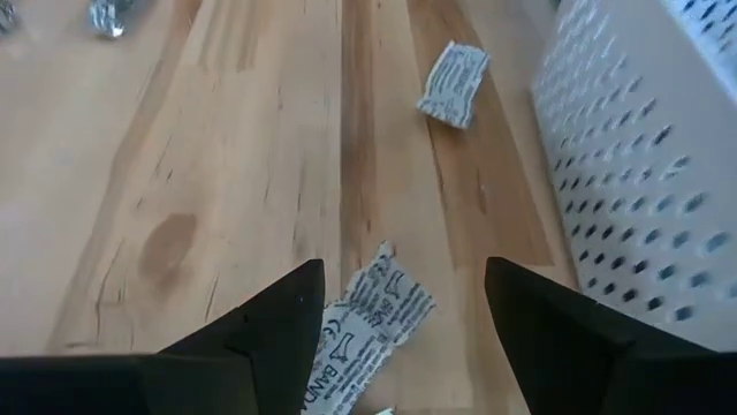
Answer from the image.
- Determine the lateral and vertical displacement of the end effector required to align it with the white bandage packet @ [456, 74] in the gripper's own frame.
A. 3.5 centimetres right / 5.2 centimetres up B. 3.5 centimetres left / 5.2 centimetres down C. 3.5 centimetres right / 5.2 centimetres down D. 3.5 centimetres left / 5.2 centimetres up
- A
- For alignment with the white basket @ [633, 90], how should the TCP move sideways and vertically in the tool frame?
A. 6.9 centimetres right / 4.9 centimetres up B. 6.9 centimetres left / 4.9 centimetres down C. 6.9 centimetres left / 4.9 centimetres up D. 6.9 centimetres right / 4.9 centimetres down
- A
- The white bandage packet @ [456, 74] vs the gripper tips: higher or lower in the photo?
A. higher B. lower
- A
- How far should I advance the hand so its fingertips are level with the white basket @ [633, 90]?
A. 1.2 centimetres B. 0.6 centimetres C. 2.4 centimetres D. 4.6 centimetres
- C
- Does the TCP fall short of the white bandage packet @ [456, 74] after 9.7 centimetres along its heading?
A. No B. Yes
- B
